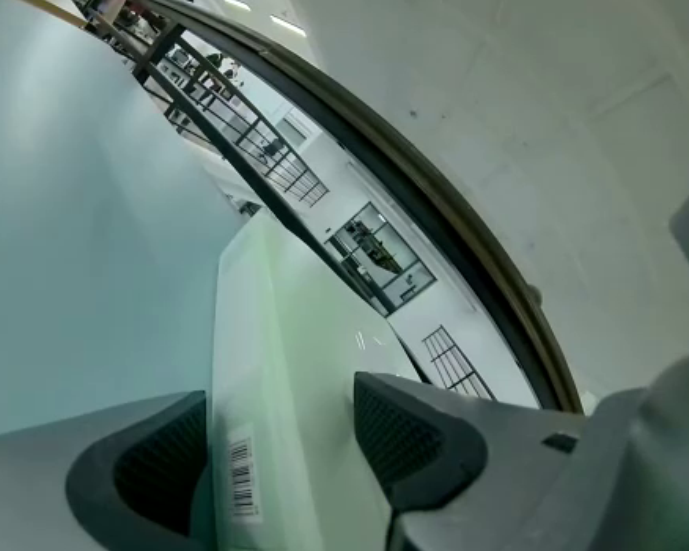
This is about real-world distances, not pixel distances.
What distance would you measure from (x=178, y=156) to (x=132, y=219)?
0.207 m

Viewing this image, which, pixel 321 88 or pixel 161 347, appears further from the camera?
pixel 321 88

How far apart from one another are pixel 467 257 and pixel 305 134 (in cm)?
561.9

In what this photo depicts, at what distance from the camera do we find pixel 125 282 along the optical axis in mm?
102

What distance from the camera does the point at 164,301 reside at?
12.1cm

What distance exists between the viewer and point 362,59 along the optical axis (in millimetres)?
2960

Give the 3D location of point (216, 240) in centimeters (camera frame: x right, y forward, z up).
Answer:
(-13.2, 22.2, 3.7)

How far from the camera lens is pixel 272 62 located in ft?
1.186

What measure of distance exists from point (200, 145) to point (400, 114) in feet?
11.329

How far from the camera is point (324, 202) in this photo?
22.207 feet

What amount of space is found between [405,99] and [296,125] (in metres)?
2.579

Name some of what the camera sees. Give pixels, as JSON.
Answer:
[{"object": "small barcode label", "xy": [239, 477]}]

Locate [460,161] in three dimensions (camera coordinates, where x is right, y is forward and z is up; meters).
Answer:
(2.098, 3.912, 1.946)

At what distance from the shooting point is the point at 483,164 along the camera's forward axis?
11.672 ft

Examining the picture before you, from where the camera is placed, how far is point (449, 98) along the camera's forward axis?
2.955 meters

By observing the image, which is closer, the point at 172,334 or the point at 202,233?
the point at 172,334

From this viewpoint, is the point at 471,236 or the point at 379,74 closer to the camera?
the point at 471,236

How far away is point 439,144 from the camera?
12.840 feet
